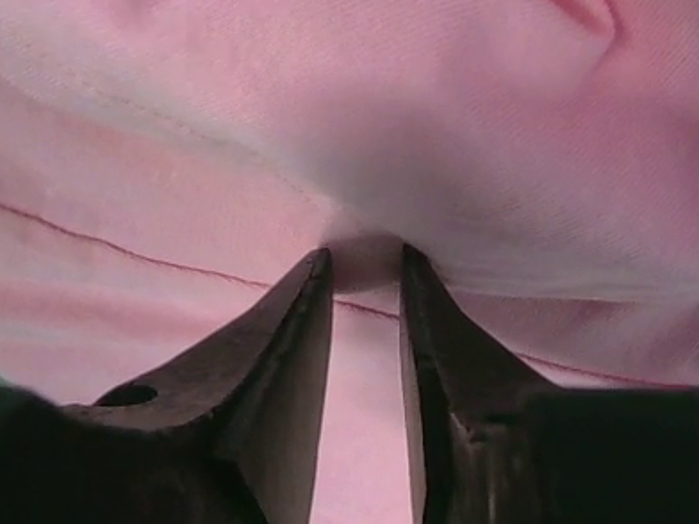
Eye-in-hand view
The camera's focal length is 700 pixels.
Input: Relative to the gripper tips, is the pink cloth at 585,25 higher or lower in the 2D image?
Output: higher
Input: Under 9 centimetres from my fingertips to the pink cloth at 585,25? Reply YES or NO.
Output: YES
